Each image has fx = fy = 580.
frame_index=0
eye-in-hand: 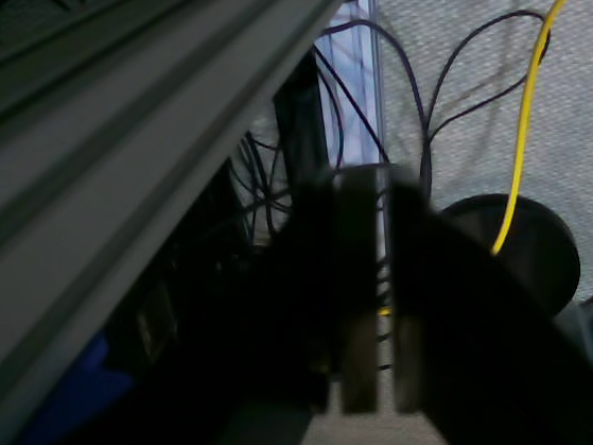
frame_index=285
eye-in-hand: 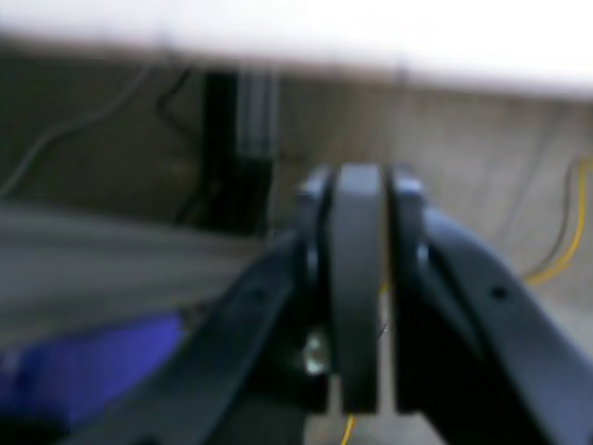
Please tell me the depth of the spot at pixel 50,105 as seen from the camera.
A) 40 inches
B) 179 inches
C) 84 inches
A
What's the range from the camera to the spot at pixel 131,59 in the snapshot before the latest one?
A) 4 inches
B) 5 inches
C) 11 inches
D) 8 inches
D
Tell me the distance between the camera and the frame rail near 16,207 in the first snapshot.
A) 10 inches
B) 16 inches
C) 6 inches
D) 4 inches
C
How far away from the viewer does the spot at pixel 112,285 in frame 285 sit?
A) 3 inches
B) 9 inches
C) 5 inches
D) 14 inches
D
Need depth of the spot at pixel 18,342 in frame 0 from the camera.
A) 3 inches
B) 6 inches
B
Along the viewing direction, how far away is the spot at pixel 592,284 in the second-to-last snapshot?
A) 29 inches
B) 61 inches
A
